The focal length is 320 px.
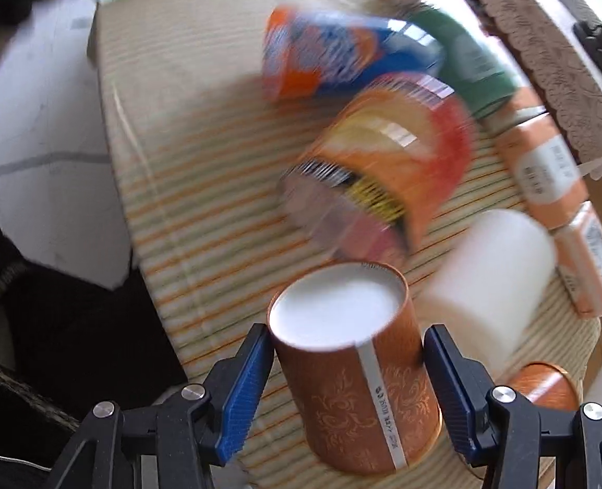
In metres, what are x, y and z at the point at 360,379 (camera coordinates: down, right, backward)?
(0.043, 0.018, -0.095)

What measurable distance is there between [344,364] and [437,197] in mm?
103

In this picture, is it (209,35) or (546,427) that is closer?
(546,427)

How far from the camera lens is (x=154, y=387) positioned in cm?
31.9

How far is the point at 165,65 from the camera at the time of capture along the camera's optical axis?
0.676 ft

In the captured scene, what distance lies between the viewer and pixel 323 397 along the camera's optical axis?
9.9cm

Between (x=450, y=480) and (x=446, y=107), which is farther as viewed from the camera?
(x=450, y=480)

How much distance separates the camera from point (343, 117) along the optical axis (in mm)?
160

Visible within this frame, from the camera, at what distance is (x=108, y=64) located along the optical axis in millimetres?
193

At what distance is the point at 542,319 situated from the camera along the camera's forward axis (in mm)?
247

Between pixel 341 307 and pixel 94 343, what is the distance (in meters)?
0.323

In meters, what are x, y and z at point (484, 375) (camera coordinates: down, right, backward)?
(0.039, 0.052, -0.077)

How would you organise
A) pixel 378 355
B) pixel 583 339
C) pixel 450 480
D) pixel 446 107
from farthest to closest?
1. pixel 583 339
2. pixel 450 480
3. pixel 446 107
4. pixel 378 355

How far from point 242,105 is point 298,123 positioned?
0.043m

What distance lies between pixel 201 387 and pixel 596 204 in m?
1.500

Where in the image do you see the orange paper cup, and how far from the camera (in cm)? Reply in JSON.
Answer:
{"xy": [361, 386], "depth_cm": 9.5}

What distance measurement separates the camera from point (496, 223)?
0.600 ft

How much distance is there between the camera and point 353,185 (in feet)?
0.437
